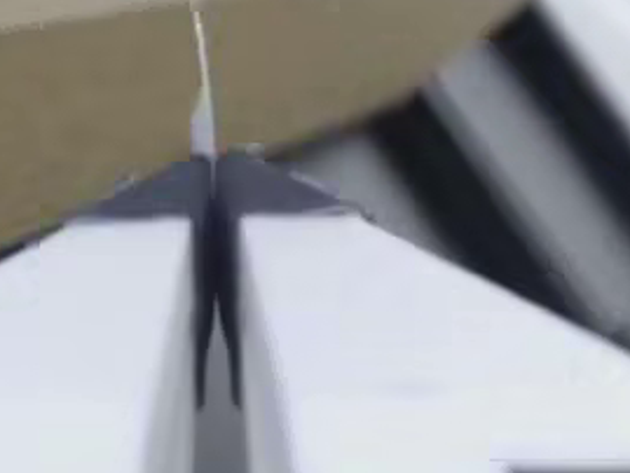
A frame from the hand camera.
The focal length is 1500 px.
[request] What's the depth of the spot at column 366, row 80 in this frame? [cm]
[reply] Roughly 51.4 centimetres.
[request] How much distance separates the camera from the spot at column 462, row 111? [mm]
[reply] The spot at column 462, row 111 sits about 661 millimetres away.
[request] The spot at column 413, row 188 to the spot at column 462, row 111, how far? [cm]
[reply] Straight line: 8.4 centimetres.
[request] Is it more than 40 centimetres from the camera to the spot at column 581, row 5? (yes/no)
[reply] Yes
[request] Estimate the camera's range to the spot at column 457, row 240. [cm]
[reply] The depth is 59.3 centimetres.
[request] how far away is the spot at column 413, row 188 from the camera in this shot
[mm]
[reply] Maybe 590 millimetres.
